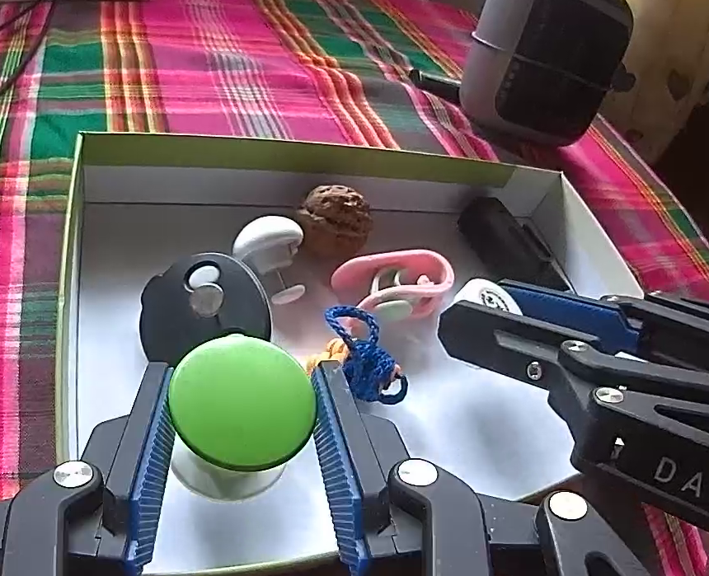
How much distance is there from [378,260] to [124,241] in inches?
3.77

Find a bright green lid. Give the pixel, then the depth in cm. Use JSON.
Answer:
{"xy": [241, 400], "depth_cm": 10.5}

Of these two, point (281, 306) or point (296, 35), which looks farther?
point (296, 35)

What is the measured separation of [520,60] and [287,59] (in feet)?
0.507

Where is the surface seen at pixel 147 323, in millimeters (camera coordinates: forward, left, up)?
(147, 63, -12)

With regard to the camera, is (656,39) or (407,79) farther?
(656,39)

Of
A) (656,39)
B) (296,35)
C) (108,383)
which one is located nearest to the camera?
(108,383)

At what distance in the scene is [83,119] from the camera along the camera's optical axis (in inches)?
8.16

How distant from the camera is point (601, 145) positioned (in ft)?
1.408

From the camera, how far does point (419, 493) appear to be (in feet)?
0.259

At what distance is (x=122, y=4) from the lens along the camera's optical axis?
29.6 centimetres

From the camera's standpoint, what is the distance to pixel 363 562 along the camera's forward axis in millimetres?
70

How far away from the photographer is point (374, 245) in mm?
220

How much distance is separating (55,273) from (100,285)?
18 millimetres

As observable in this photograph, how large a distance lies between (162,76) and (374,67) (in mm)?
159

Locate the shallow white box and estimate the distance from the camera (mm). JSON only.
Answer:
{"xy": [556, 202], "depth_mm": 265}

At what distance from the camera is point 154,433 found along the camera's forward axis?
0.089 m

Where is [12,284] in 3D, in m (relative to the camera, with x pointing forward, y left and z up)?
(0.146, 0.117, -0.001)

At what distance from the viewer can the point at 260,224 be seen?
17.2 centimetres
